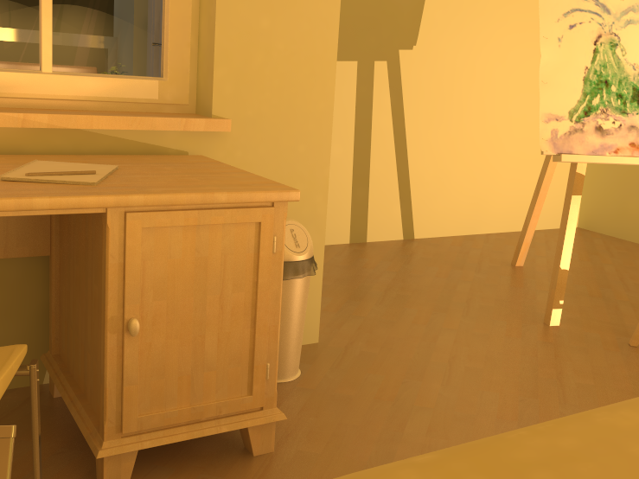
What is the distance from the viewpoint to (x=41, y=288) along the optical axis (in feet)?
7.81

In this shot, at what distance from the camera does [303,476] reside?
6.51 ft

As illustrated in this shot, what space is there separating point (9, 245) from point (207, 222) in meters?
0.73

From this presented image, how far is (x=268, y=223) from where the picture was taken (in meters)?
1.93

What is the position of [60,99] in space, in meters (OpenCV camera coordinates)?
(-0.80, -0.43, 2.40)

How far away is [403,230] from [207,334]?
9.81ft

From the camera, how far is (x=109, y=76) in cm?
246

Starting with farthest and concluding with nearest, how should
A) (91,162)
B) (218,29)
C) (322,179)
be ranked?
(322,179) → (218,29) → (91,162)

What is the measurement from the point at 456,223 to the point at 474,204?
0.19 metres

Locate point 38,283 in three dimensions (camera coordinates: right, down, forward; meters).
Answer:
(-0.84, 0.13, 2.37)

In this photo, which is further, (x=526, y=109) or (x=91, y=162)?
(x=526, y=109)

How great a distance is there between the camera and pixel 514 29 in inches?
192

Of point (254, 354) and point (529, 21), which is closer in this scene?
point (254, 354)

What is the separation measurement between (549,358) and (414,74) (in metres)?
2.23

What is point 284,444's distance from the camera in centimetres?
214

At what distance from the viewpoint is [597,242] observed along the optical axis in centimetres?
509

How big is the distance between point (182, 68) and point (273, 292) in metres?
0.97

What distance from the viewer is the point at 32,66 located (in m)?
2.37

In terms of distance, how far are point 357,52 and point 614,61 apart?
1.55 metres

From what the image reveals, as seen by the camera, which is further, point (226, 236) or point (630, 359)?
point (630, 359)

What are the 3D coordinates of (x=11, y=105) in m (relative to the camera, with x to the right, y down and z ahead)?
(-0.93, -0.41, 2.36)

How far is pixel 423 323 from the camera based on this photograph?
322cm

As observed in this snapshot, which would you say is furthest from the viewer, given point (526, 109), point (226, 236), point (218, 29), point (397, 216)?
point (526, 109)
